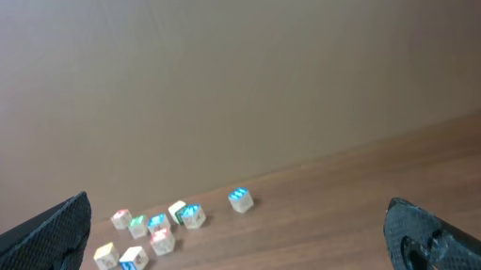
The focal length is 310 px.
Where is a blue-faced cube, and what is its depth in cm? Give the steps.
Position in the image: (239, 198)
Opposite edges: (235, 189), (246, 210)
Size in pixels = √((246 − 235)² + (210 − 189)²) = 24 px
Real size ≈ 4.1 cm
Distance = focal length × real size / size in pixels = 310 × 4.1 / 24 = 53.0 cm
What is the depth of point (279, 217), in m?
0.49
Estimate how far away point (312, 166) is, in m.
0.61
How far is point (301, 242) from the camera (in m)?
0.42
